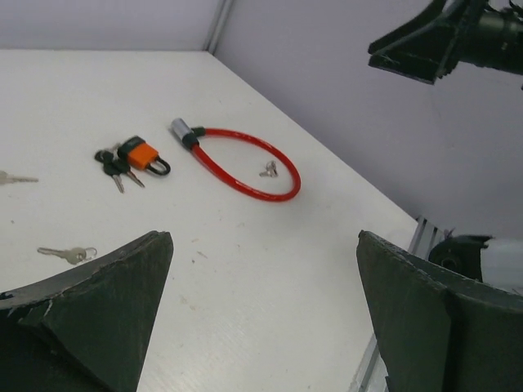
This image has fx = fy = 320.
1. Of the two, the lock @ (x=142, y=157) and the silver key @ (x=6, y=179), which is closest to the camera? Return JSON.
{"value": "silver key"}
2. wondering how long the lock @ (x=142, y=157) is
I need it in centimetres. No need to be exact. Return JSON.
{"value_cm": 7}
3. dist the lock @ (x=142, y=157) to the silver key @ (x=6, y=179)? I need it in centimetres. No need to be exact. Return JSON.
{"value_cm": 16}
